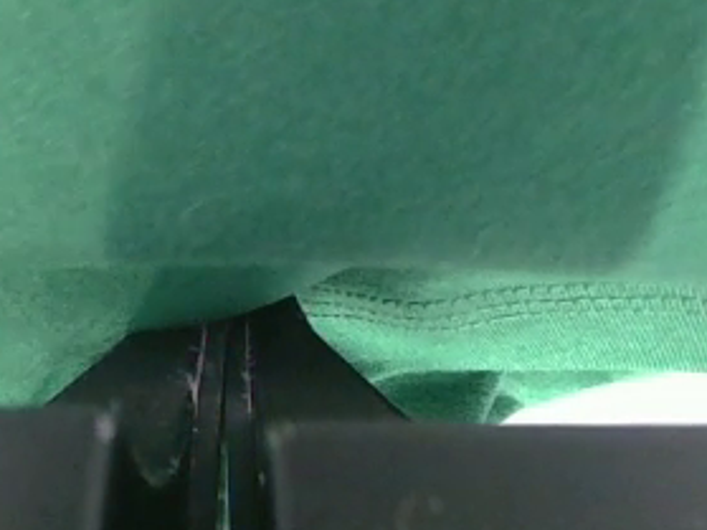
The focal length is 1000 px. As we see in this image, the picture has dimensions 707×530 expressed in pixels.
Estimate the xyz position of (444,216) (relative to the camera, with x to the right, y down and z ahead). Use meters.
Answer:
(0.010, -0.005, 0.111)

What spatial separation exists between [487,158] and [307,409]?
0.125 feet

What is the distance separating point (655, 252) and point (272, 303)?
0.042 m

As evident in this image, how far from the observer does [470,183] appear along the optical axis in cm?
10.9

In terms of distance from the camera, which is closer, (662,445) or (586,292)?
(662,445)

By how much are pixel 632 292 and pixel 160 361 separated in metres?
0.055

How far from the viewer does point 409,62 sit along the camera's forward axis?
0.102 m

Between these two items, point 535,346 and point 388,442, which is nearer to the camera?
point 388,442

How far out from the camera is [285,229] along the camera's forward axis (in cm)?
11.0

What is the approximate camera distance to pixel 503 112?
0.106m

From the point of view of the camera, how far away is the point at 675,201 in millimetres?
109

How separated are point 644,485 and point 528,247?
0.079 meters

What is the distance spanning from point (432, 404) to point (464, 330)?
0.065ft

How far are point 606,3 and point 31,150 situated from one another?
0.204 ft

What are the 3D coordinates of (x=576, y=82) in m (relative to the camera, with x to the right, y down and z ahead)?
(0.023, -0.019, 0.104)

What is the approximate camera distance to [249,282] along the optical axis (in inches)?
4.44

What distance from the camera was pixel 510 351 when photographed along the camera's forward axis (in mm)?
130

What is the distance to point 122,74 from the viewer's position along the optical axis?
0.100 m

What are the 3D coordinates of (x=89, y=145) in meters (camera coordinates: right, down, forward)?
(-0.028, -0.013, 0.104)

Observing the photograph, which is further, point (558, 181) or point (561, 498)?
point (558, 181)

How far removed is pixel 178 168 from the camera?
0.347ft
